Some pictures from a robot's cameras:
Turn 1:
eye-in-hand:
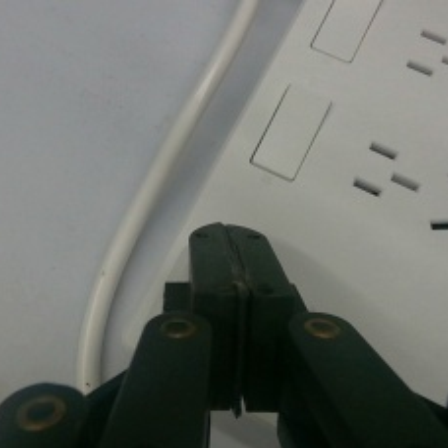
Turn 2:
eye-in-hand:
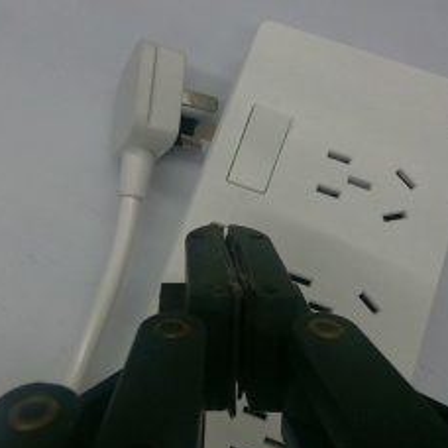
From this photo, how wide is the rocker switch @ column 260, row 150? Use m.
0.013
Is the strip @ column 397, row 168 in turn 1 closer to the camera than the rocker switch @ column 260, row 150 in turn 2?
Yep.
